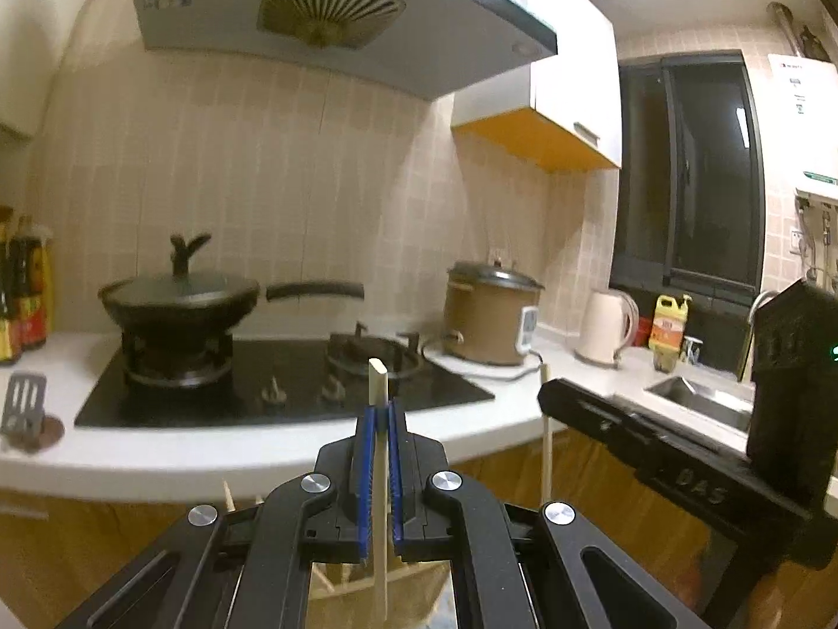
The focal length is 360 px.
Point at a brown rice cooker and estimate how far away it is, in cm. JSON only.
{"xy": [486, 316], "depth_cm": 86.7}
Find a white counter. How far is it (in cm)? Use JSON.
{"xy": [242, 451], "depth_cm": 40.1}
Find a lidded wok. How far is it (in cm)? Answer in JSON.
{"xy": [184, 298], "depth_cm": 47.3}
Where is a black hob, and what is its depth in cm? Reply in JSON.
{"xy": [290, 392], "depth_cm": 57.6}
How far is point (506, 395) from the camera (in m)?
0.702
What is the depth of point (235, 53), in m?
0.704
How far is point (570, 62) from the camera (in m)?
0.789
